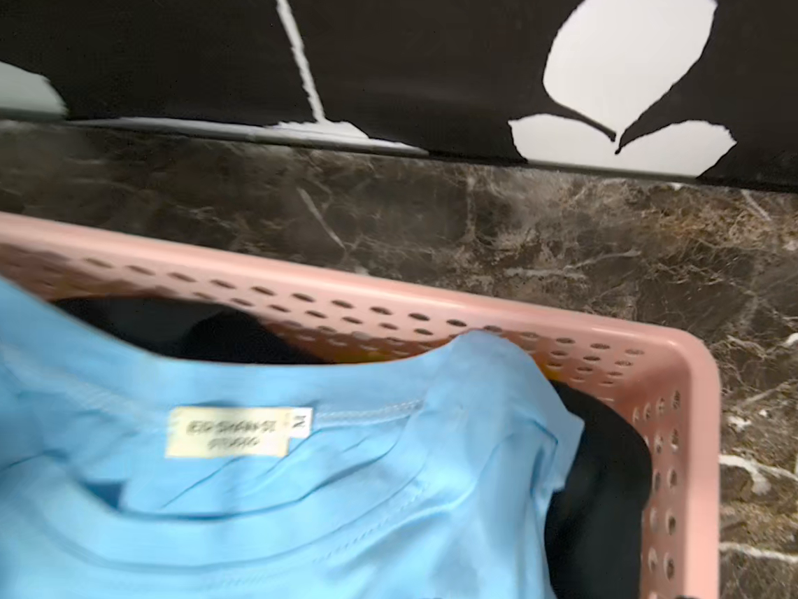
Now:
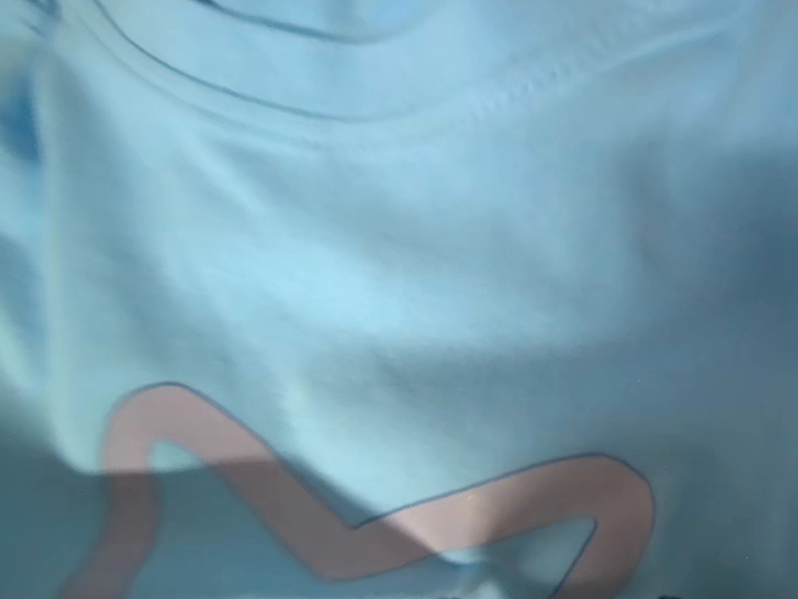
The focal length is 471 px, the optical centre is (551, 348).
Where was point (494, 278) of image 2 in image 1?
out of view
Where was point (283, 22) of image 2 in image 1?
[184, 511]
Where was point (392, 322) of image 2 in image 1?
out of view
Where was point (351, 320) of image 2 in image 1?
out of view
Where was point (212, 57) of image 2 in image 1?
[124, 537]
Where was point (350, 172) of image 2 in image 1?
out of view
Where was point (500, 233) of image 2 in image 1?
out of view
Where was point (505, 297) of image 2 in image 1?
out of view
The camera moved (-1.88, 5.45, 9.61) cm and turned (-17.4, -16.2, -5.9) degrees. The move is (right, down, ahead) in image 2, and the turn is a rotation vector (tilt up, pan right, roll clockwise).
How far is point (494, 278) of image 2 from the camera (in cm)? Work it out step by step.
In image 1: out of view, so can't triangulate
Depth ~ 10.7 cm
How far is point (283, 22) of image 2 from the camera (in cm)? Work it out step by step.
In image 1: (184, 511)
Lens distortion: small, but non-square pixels can throw off triangulation
Depth ~ 10.6 cm
